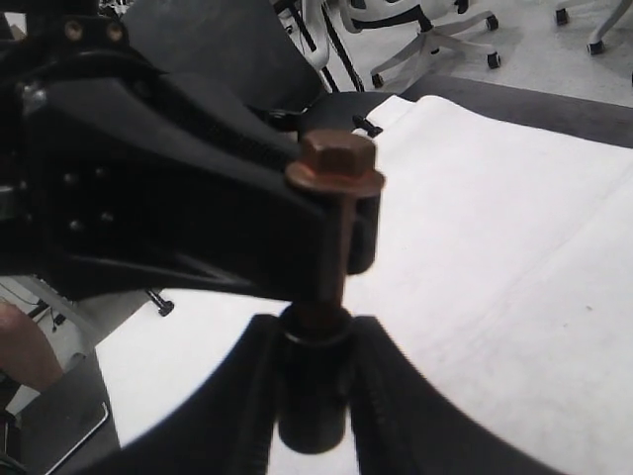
How far back from the lens is the held sleeve at 315,401 (metres)? Tell me briefly. Roughly 0.109 m from the viewpoint.
Compared to the spot at pixel 324,351, how much farther from the lens is the spot at pixel 485,60 (metres)? Answer in a sentence. Depth difference is 2.033 m.
Is it the case that the spot at pixel 176,304 lies farther from the camera than the spot at pixel 201,100? Answer yes or no. Yes.
what depth is the spot at pixel 197,203 at
Answer in metres. Tell me briefly. Somewhere near 0.105 m.
How much distance lies between the held sleeve at 315,401 and the spot at pixel 201,100, point to point (metres)? Tell me briefly. Best guess: 0.080 m.
I want to know how far the spot at pixel 177,285 is from the camera. Answer in metres. Tell me briefly. 0.112 m from the camera.
Say the depth of the spot at pixel 236,164. Answer in metres. Answer in a sentence. Its depth is about 0.099 m.
I'm wondering how far the spot at pixel 485,60 is from the spot at pixel 197,203. Answer in metres. Tell me briefly. Approximately 2.270 m.
